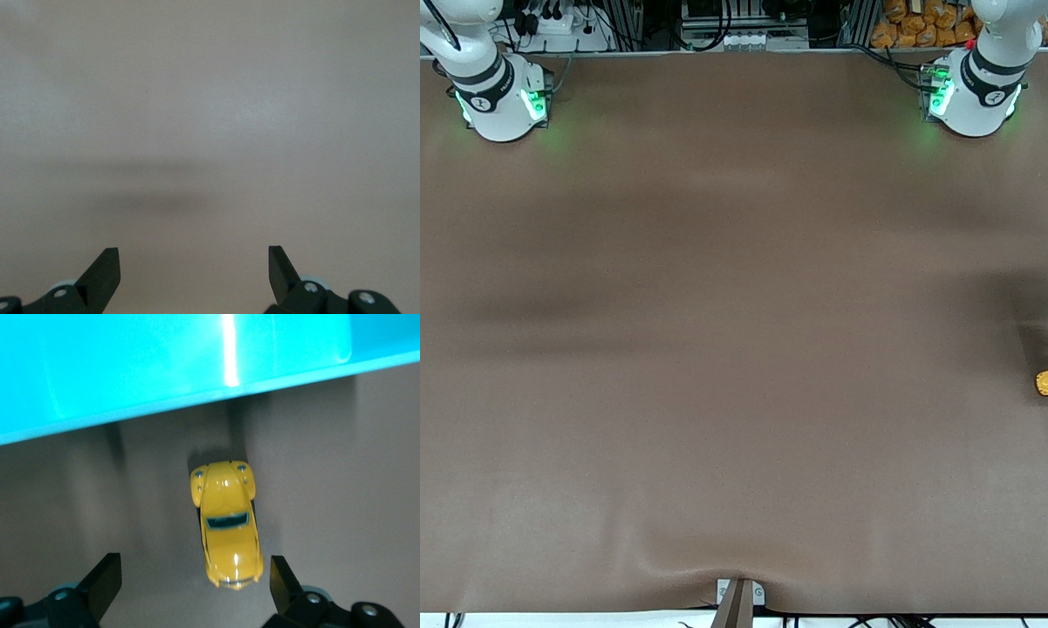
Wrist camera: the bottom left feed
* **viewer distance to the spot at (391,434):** 19.9 cm
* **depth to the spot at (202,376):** 18.6 cm
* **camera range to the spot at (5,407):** 18.8 cm
